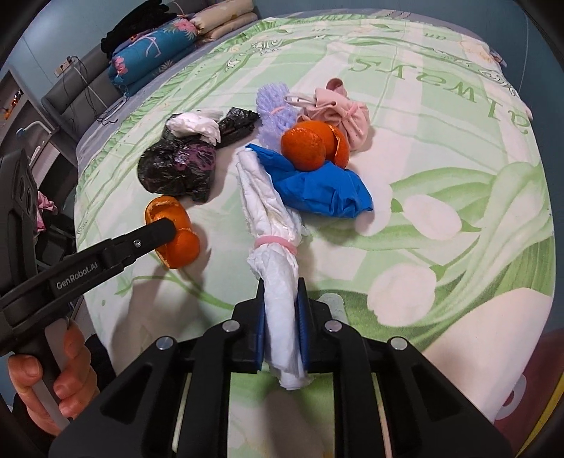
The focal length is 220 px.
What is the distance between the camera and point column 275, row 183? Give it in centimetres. About 15.1 cm.
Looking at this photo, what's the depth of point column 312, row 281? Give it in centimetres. It's 14.6 cm away.
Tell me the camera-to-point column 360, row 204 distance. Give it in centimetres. 13.7 cm, roughly.
